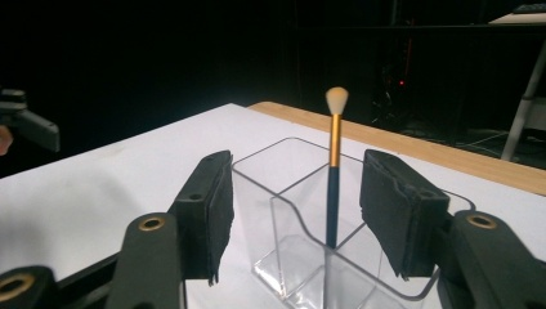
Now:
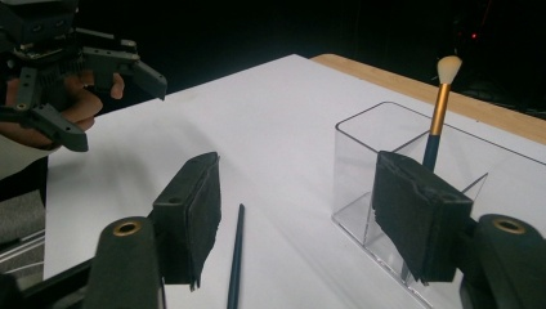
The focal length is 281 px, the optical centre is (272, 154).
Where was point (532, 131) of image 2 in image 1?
[447, 160]
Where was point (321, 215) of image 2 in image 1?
[240, 268]
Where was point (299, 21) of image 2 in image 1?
[243, 74]
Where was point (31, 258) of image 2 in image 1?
out of view
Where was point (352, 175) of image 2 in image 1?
[255, 219]
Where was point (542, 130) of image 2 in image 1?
[455, 158]
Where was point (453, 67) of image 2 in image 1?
[341, 97]
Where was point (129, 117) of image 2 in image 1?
[39, 177]
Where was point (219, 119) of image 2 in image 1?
[143, 171]
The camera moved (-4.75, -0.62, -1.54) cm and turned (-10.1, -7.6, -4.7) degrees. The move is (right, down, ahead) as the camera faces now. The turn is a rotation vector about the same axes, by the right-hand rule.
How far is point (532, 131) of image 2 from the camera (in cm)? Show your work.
Same point in image 1: (447, 160)
Lens distortion: small
With the camera's turn undone = (447, 160) rotated by (10.1, 7.6, 4.7) degrees = (506, 126)
Parallax in x = 506 - 532 = -26 px
Pixels from centre = 506 - 272 = 234 px
Depth = (focal length · move right - pixels from centre · move ahead) / parallax = (281 · (-4.75) - 234 · (-1.54)) / (-26) = (-1334.75 - (-360.36)) / (-26) = -974.39 / (-26) = 37.5 cm
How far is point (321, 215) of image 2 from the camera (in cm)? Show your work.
Same point in image 1: (240, 268)
Lens distortion: small
With the camera's turn undone = (240, 268) rotated by (10.1, 7.6, 4.7) degrees = (271, 212)
Parallax in x = 271 - 321 = -50 px
Pixels from centre = 271 - 272 = -1 px
Depth = (focal length · move right - pixels from centre · move ahead) / parallax = (281 · (-4.75) - (-1) · (-1.54)) / (-50) = (-1334.75 - 1.54) / (-50) = -1336.29 / (-50) = 26.7 cm
